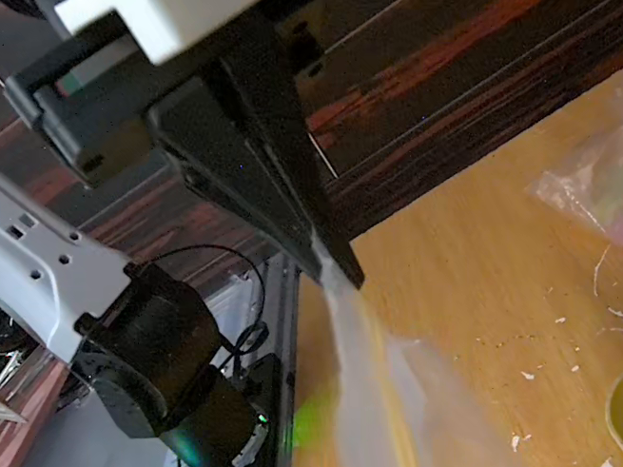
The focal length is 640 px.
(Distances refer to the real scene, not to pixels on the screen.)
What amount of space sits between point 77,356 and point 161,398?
0.188 feet

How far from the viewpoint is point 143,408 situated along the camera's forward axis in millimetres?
437

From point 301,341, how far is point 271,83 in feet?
1.295

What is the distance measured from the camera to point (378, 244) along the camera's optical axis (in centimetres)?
64.3

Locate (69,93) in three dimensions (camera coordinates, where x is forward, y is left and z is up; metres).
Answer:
(0.205, 0.068, 0.036)

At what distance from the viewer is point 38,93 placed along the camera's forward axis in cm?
20.5

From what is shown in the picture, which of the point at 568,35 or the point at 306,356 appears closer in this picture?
the point at 306,356

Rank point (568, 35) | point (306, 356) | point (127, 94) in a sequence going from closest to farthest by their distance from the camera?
point (127, 94) < point (306, 356) < point (568, 35)

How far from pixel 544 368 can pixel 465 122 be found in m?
0.395

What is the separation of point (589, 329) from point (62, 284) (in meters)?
0.324

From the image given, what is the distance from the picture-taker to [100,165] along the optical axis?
0.211m

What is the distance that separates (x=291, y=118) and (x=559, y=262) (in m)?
0.301

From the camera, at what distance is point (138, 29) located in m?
0.147

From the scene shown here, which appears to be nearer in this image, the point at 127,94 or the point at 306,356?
the point at 127,94

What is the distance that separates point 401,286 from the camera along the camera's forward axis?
55.0 cm

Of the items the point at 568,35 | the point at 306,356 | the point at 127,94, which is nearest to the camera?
the point at 127,94

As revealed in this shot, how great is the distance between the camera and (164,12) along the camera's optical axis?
138mm

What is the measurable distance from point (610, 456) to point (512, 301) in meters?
0.160

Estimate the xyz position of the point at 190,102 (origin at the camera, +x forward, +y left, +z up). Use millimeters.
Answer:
(206, 34, 35)

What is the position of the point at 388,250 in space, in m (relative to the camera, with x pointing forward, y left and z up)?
(0.620, -0.078, -0.018)

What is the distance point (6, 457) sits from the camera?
2.422 ft

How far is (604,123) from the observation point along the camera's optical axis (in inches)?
21.75
